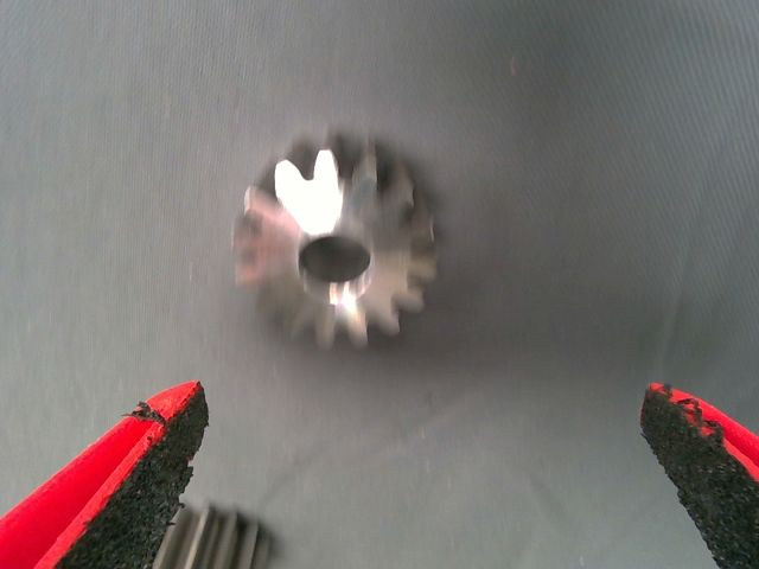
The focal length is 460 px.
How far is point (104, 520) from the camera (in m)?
0.062
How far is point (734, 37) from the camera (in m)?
0.102
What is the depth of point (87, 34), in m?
0.097
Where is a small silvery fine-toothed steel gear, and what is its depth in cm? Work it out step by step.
Location: (336, 251)
Edges: (236, 258), (432, 238)
Apparent span = sqrt((432 - 236)^2 + (258 - 238)^2) = 197 px
Real span ≈ 5.1 cm
Depth = focal length * real span / apparent span = 460 * 5.1 / 197 = 11.9 cm
